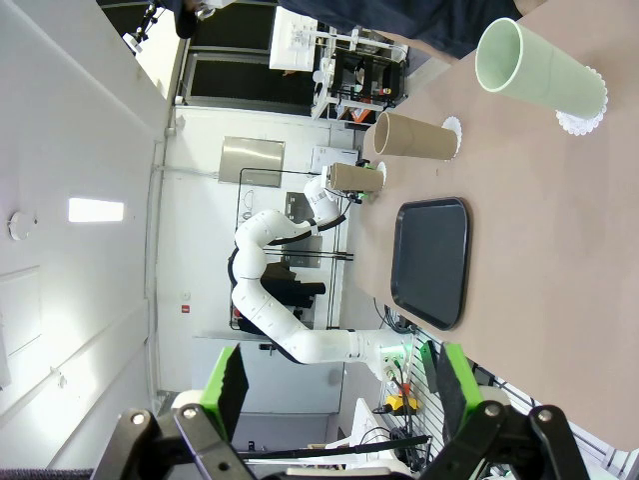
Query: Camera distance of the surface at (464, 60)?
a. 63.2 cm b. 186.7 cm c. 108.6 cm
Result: a
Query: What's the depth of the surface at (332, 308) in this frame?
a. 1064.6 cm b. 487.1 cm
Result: b
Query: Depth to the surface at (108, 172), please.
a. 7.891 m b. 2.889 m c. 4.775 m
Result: b
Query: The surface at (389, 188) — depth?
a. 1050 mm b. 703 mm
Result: a
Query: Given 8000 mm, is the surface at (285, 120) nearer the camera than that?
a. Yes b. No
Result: a
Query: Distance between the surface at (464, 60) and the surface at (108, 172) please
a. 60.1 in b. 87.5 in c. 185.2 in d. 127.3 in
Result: d
